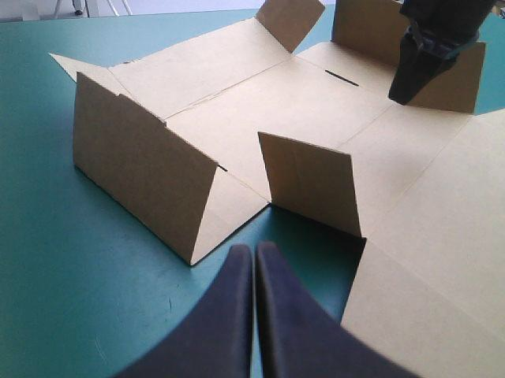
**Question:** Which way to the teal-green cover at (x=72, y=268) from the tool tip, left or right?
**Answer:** left

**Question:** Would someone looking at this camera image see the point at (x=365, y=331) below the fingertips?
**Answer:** yes

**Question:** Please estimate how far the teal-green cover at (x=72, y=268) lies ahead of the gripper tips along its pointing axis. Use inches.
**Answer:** 6.5 in

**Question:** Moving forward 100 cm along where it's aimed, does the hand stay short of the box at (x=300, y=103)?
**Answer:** no

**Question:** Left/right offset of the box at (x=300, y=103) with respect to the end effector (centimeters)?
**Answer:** right by 7.0 cm

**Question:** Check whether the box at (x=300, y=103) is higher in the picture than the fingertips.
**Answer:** yes

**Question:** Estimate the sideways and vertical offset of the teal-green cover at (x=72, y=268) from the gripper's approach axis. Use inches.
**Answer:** left by 5.5 in and down by 4.4 in

